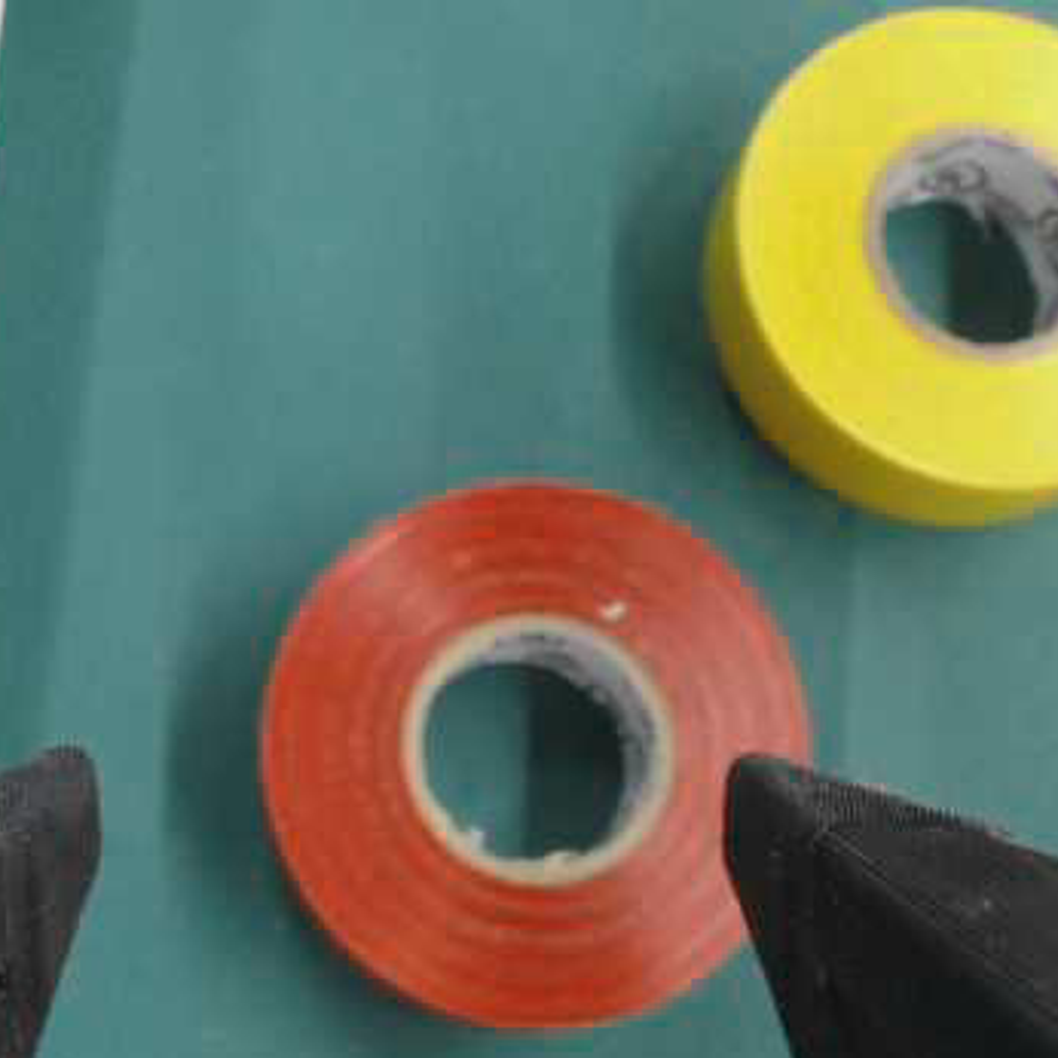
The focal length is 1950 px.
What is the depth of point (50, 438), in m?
0.276
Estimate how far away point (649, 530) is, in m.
0.264
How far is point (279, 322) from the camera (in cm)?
28.4
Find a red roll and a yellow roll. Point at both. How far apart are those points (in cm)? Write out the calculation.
Red roll: pixel (570, 579), depth ≈ 26.2 cm
Yellow roll: pixel (992, 114), depth ≈ 28.2 cm
Offset in the image plane ≈ 9.4 cm
Depth offset = 28.2 − 26.2 = 2.0 cm
Straight-line distance = √(offset in the image plane² + depth offset²) = √(9.4² + 2.0²) = 9.6 cm
